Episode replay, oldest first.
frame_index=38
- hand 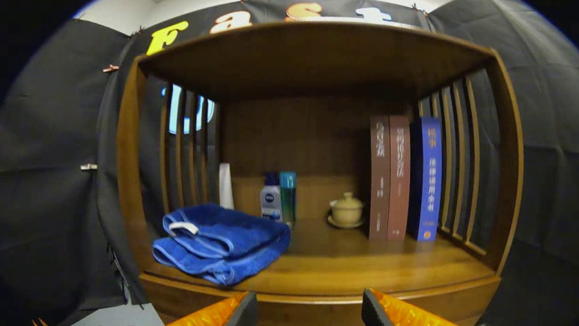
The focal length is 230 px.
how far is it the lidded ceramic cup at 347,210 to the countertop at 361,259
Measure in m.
approx. 0.165 meters
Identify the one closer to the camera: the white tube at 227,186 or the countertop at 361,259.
the countertop
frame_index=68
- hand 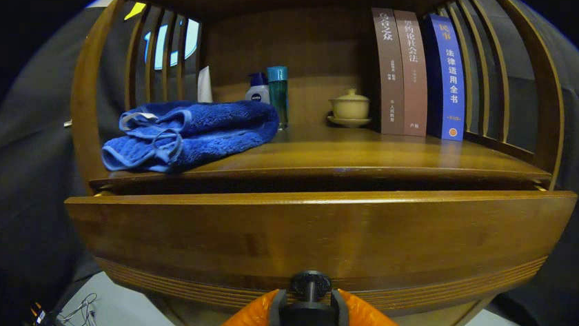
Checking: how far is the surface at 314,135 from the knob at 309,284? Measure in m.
approx. 0.233 meters
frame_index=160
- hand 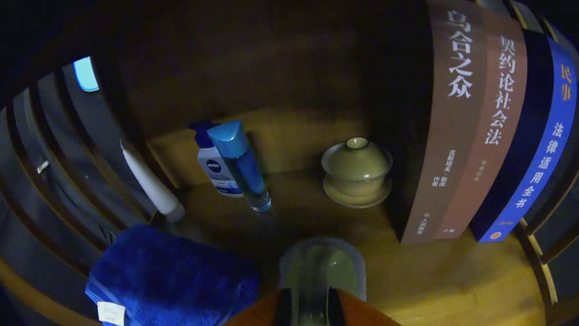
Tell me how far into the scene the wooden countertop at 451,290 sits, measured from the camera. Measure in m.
approx. 0.138 meters
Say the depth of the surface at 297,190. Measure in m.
approx. 0.313 meters
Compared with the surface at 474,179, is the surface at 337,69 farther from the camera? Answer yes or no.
yes
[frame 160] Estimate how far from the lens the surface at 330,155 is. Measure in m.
approx. 0.267 meters
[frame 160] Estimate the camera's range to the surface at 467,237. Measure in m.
approx. 0.180 meters
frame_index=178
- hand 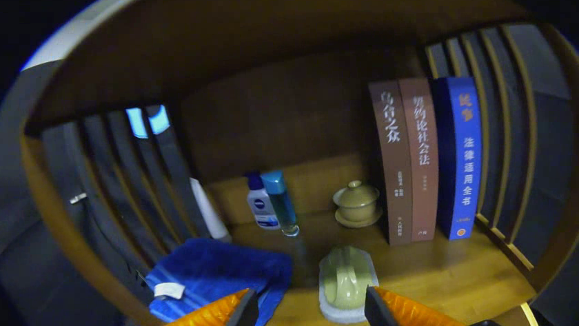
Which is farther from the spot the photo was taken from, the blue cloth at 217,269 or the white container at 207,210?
the white container
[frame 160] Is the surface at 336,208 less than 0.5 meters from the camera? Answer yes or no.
yes
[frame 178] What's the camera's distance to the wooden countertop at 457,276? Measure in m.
approx. 0.186 meters
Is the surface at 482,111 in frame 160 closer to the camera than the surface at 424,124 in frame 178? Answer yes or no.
yes
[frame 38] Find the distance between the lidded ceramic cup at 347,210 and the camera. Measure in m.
approx. 0.454 meters
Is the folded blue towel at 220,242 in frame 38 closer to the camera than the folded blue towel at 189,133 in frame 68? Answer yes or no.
no
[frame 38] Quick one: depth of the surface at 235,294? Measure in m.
approx. 0.218 meters
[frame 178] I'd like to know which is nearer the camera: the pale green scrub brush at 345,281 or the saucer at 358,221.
the pale green scrub brush
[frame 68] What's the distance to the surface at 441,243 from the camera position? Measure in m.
approx. 0.105 meters
